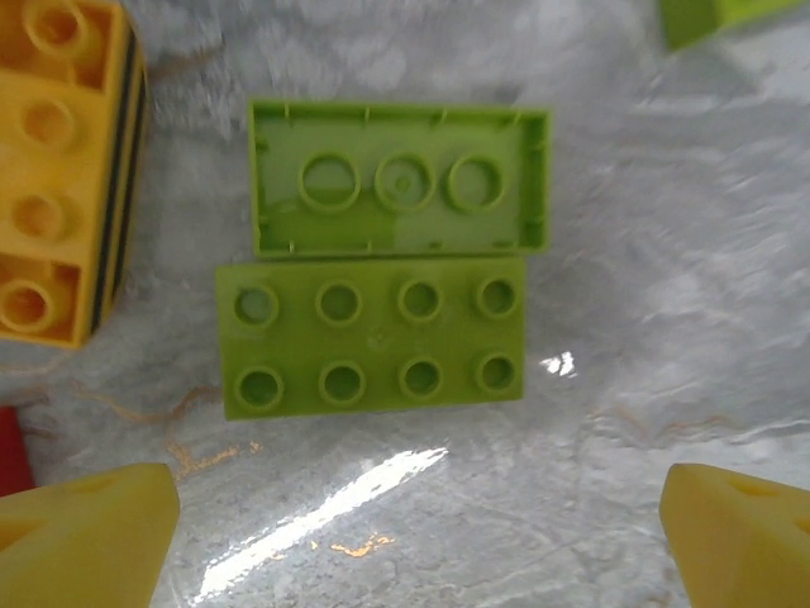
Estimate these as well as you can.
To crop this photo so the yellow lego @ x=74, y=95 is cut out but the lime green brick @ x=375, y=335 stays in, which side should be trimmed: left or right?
Left
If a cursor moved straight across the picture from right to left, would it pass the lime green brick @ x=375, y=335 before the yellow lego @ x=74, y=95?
Yes
